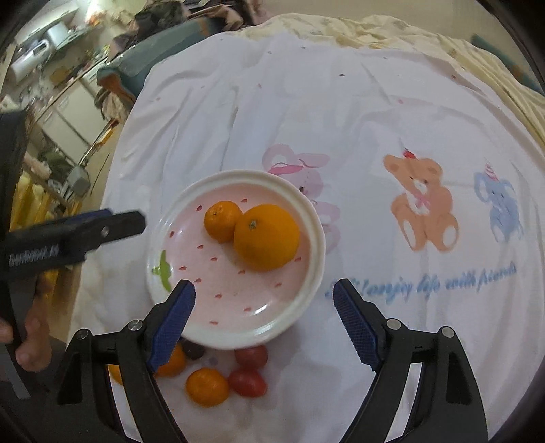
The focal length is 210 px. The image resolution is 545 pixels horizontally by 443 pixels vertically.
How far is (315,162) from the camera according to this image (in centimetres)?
25.2

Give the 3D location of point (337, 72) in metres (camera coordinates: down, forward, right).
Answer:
(-0.323, 0.331, 0.153)

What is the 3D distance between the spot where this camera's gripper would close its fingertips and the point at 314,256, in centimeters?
8.0

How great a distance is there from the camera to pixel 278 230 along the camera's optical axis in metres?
0.184

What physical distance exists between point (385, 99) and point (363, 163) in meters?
0.169

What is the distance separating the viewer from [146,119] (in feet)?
1.095

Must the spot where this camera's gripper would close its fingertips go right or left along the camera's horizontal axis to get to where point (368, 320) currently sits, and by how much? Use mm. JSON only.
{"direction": "right", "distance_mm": 43}

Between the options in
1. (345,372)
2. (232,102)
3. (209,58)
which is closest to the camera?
(345,372)

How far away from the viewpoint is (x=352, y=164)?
0.236m

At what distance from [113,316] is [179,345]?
11.3 centimetres

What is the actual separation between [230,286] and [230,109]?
0.297 metres

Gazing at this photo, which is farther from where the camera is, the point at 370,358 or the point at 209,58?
the point at 209,58

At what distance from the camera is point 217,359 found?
180 millimetres

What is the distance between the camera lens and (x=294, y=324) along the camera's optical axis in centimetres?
18.0

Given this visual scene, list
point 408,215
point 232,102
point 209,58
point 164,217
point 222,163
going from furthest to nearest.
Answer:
point 209,58
point 232,102
point 222,163
point 164,217
point 408,215

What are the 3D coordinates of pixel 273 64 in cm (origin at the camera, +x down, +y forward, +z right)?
(-33.3, 33.7, 1.9)

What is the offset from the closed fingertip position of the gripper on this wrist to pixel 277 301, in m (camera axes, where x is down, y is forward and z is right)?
(0.036, 0.068, 0.012)

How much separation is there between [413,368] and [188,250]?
11.29 inches

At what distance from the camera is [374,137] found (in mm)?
244

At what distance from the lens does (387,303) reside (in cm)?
15.9

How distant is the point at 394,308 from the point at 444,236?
0.350ft

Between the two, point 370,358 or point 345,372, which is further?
point 345,372

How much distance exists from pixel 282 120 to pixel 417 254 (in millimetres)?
265

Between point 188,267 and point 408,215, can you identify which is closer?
point 408,215

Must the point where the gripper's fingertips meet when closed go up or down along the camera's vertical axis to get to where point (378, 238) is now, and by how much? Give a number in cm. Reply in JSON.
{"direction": "up", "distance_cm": 2.5}

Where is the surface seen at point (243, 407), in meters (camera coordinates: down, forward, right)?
(0.180, 0.151, -0.021)

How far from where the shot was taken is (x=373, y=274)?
6.99 inches
